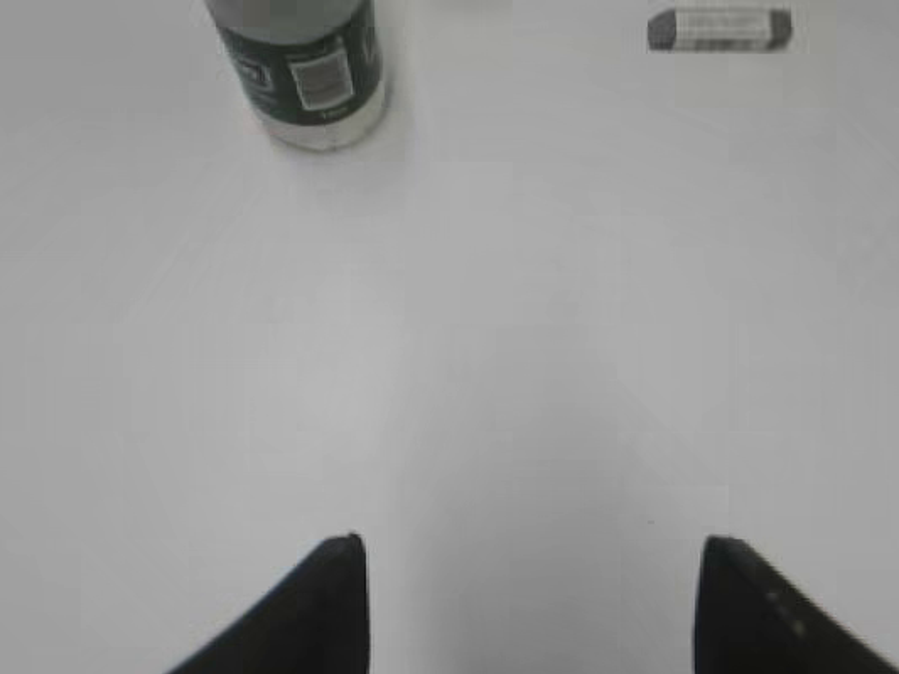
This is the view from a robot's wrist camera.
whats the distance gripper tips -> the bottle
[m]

0.244 m.

